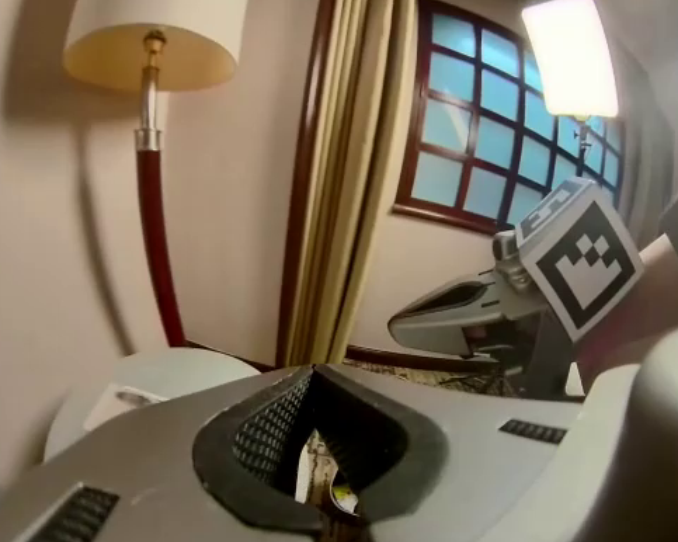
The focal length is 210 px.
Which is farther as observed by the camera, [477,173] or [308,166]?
[477,173]

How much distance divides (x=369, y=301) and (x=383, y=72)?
39.86 inches

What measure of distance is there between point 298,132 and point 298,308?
2.254 ft

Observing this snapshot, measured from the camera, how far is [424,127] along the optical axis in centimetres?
82.8

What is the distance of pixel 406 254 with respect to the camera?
1042 mm

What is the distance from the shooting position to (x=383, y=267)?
1.07 meters

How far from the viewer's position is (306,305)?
91.8 cm

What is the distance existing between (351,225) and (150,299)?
909mm

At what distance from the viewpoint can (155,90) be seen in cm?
27.6

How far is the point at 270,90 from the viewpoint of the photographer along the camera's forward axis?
53.7 cm

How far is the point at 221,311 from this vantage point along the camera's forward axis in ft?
2.90

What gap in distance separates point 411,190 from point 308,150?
0.54 meters

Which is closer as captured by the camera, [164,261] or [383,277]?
[164,261]

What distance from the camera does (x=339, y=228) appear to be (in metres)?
0.74

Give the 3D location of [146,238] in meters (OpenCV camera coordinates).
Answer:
(-0.484, -0.080, 0.404)

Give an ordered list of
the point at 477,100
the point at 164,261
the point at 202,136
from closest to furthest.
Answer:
the point at 164,261
the point at 202,136
the point at 477,100

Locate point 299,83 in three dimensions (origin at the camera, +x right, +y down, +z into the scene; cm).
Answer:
(-10.9, -60.4, 53.1)

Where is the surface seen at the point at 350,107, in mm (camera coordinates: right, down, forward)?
(53, -556, 613)

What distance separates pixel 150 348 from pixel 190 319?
0.808ft

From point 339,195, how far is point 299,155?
0.20m

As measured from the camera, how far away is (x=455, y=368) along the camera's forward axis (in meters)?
1.30

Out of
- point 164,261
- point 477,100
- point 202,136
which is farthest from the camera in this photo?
point 477,100

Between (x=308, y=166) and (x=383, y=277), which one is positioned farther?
(x=383, y=277)
